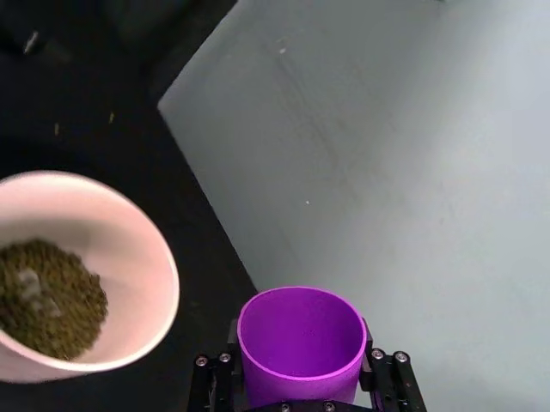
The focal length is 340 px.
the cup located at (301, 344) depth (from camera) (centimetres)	16.8
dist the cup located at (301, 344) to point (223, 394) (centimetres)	5.5
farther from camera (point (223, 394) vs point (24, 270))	point (24, 270)
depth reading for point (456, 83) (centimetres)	63.8
